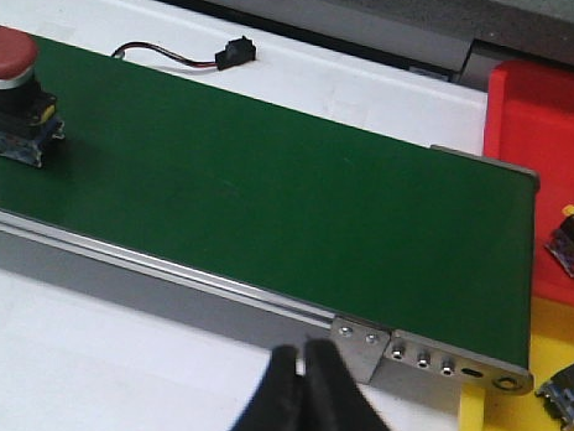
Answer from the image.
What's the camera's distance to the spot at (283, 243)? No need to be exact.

36 centimeters

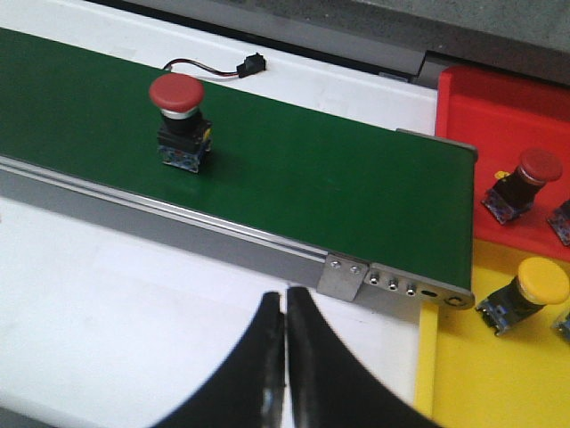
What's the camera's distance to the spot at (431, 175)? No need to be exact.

39 centimeters

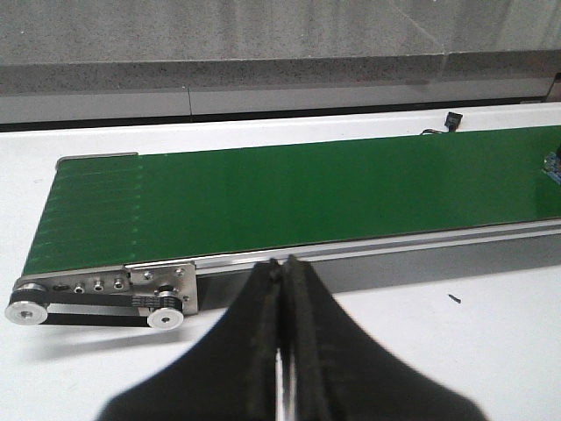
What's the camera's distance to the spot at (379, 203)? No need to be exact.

41 centimeters

